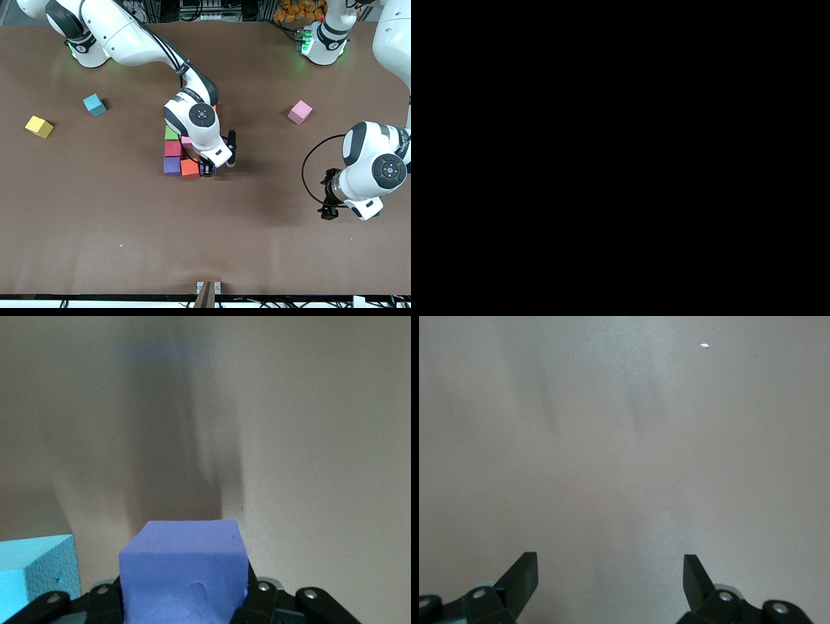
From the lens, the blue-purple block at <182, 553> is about 4.4 inches away.
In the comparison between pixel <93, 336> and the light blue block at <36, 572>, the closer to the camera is the light blue block at <36, 572>.
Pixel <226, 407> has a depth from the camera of 7.5 inches.
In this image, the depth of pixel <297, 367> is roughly 7.5 inches.
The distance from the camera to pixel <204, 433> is 7.6 inches.
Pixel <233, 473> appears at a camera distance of 7.7 inches.
